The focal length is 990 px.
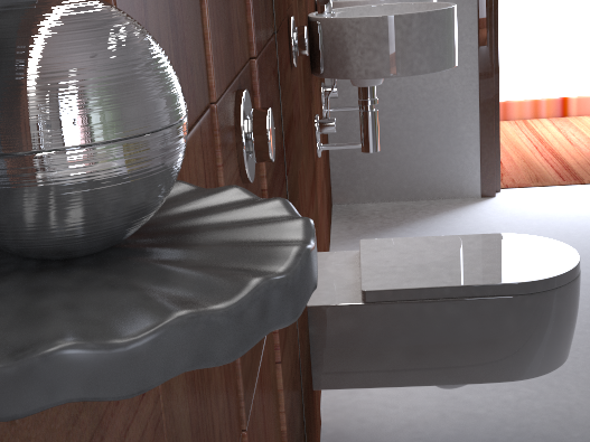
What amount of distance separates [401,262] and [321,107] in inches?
10.6

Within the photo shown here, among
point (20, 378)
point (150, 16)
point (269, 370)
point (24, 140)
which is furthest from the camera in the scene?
point (269, 370)

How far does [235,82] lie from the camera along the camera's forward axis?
1.01 m

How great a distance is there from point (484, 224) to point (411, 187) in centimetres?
12

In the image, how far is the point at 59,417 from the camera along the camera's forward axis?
40 cm

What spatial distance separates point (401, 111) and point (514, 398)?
1.64 ft

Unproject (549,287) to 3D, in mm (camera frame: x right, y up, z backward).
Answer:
(390, -101, -1536)

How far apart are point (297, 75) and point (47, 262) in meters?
1.12

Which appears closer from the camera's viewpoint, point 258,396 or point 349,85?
point 258,396

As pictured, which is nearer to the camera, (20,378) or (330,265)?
(20,378)

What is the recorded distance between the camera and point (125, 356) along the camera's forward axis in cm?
30

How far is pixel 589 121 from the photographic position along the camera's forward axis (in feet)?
4.79

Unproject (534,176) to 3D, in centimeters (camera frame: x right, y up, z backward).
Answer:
(36, 7, -149)

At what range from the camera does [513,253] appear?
60.0 inches

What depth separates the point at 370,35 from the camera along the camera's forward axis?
1.44 meters

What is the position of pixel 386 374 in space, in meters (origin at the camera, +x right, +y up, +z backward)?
(0.15, -0.25, -1.59)

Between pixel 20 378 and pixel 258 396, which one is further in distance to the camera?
pixel 258 396

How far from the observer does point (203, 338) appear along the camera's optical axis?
0.32 m

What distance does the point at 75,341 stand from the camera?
0.30 m

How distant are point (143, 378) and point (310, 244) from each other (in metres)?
0.10

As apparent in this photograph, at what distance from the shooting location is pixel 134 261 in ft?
1.21

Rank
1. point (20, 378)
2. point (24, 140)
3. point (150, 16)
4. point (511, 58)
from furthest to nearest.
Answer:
1. point (511, 58)
2. point (150, 16)
3. point (24, 140)
4. point (20, 378)

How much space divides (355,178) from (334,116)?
0.10m
